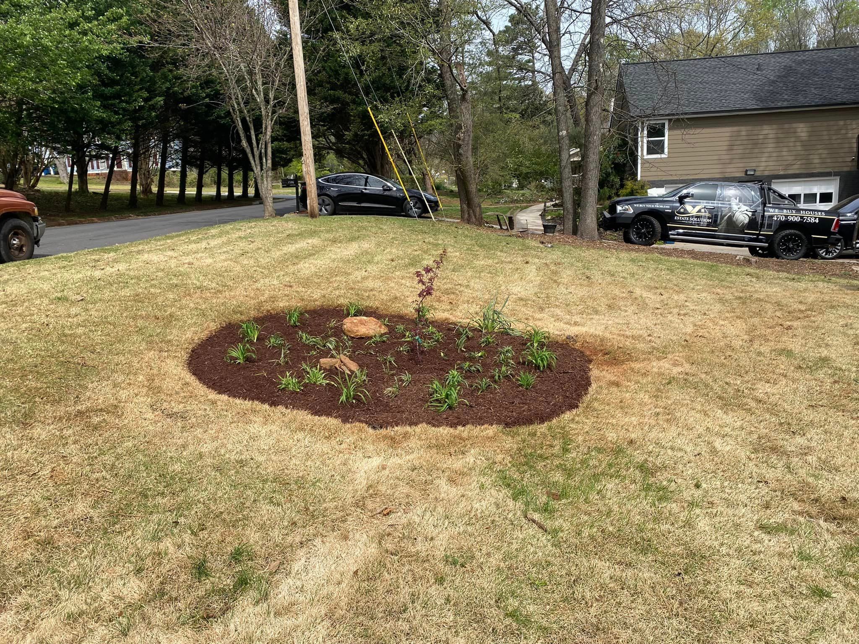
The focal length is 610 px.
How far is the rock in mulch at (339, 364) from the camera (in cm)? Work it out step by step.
Edge pixels: (319, 360), (359, 367)
Physical span ≈ 37.9 cm
Span in the image = sqrt((359 - 319)^2 + (367 - 360)^2) = 41 px
Depth = focal length * physical span / span in the image = 610 * 37.9 / 41 = 563.9 cm
